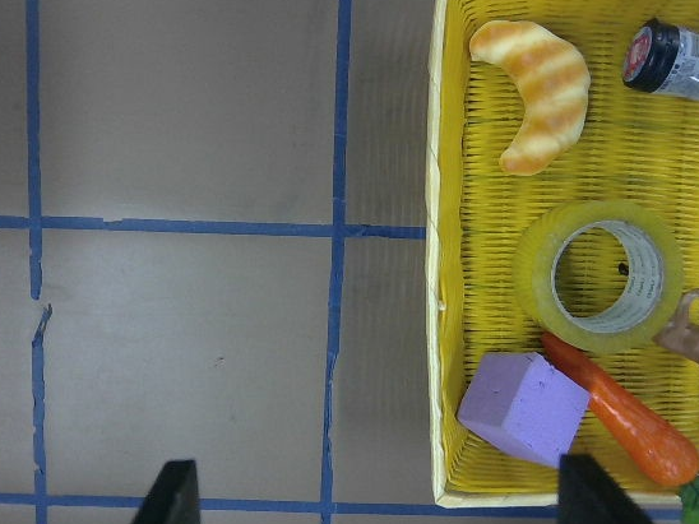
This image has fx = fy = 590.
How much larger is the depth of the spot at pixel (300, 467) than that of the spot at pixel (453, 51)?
Just about 0.075 m.
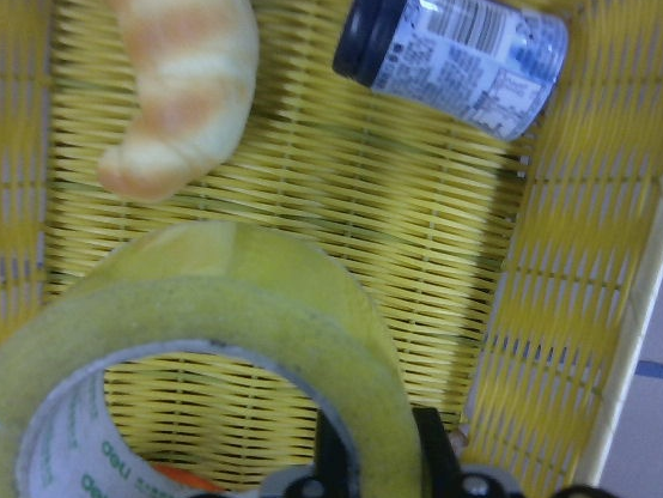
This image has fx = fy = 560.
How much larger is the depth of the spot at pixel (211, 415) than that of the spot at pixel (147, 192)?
Just about 0.057 m.
